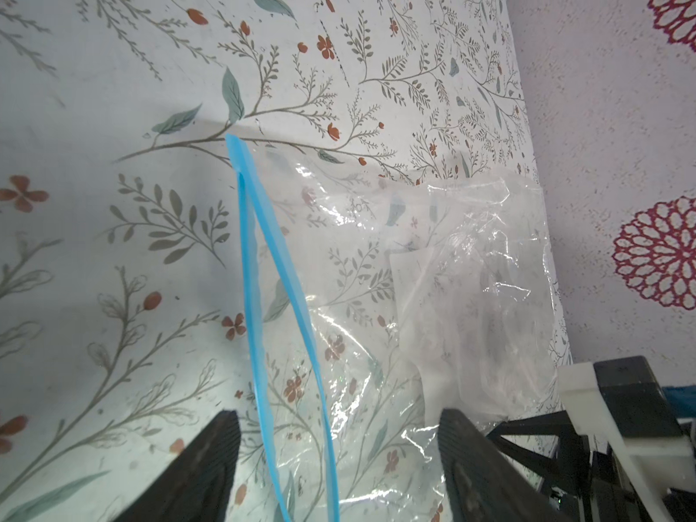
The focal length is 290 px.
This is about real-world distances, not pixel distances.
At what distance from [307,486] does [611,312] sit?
2.146 feet

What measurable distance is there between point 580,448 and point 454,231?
0.657 feet

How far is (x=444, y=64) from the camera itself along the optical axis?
34.2 cm

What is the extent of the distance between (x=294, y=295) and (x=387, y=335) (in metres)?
0.087

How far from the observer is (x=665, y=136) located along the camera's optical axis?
47.8 cm

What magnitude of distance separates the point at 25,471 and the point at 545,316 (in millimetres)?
587

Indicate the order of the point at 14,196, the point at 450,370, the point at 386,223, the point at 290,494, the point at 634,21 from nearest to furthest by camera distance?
the point at 14,196 → the point at 290,494 → the point at 386,223 → the point at 450,370 → the point at 634,21

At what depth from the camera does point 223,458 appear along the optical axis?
0.077 metres

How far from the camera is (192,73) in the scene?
5.77 inches

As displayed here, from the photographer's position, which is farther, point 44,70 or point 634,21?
point 634,21

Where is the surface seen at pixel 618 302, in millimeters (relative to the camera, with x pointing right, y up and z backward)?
(500, -72, -555)

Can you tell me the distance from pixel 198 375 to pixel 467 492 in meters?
0.117

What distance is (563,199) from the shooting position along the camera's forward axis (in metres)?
0.582

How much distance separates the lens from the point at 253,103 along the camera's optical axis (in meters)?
0.168

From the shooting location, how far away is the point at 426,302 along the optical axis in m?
0.264

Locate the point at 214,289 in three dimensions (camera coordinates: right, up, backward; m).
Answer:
(-0.067, -0.013, -0.143)

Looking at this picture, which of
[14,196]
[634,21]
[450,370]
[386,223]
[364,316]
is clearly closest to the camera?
[14,196]

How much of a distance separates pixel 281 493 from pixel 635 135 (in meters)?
0.693

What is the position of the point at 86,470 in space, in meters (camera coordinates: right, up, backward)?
(-0.097, -0.073, -0.106)

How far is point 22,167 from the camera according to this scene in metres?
0.102

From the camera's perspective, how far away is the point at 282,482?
0.156 m

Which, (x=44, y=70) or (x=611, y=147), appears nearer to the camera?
(x=44, y=70)

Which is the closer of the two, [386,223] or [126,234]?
[126,234]
